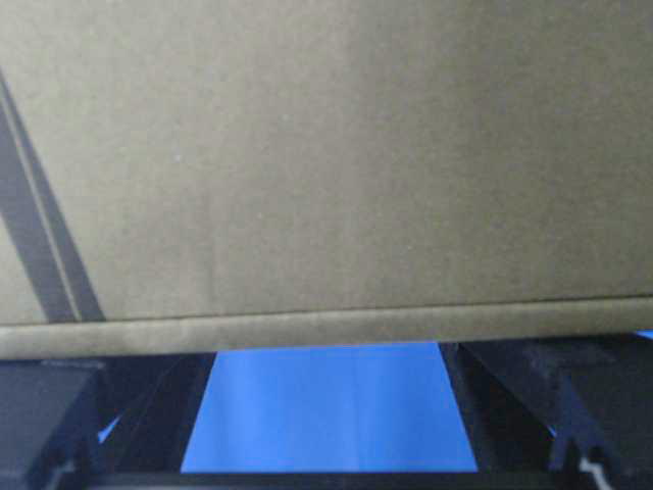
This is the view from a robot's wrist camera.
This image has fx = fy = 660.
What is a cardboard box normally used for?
Packing, storing or shipping things.
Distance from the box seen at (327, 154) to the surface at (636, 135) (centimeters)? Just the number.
4
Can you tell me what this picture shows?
A close-up of a brown cardboard surface with dark stripes at the left fills most of the view, with a bright blue surface and dark gripper parts below it.
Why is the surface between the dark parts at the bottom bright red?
It isn't red; the surface there is bright blue.
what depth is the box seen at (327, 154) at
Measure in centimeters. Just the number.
9
